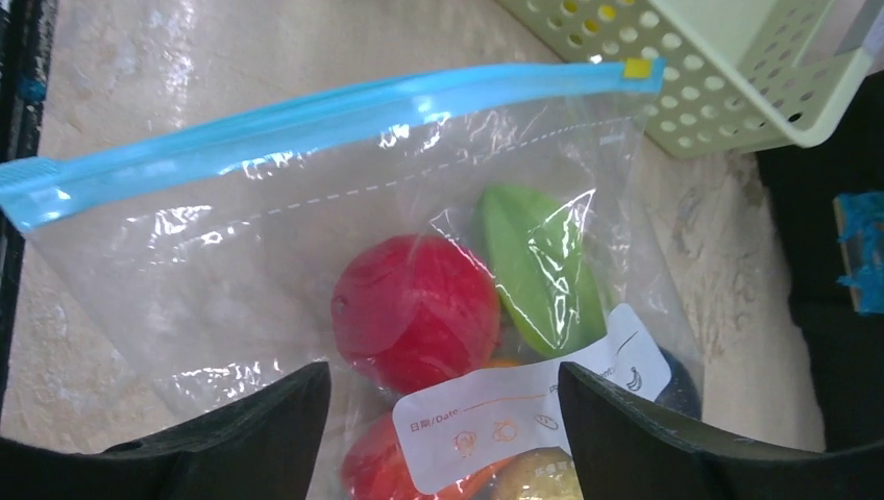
Q1. Pulling a string tight with the blue zip strip seen at <50, 190> as the anchor and the food seen at <415, 302> as the far end, which way does it stretch in the image, right or left?
A1. right

Q2. Imagine walking toward the camera from a point far beyond both objects along its line of sight. Which would you reach second, the blue zip strip seen at <50, 190> or the food seen at <415, 302>?
A2. the blue zip strip

Q3. Would it be wrong to deny that the blue zip strip seen at <50, 190> is to the left of the food seen at <415, 302>, from the camera's perspective?
A3. yes

Q4. Suppose the blue zip strip seen at <50, 190> and the food seen at <415, 302> were shifted, keeping their distances from the camera, so it looked straight through both. Which would be in front, the blue zip strip seen at <50, 190> or the food seen at <415, 302>?
A4. the blue zip strip

